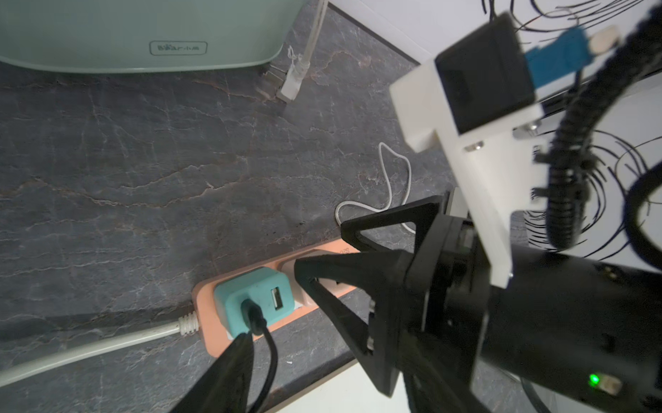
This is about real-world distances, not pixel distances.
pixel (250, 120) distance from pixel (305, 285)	0.165m.
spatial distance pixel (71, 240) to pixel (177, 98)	0.123m.
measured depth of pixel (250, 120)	0.235m.
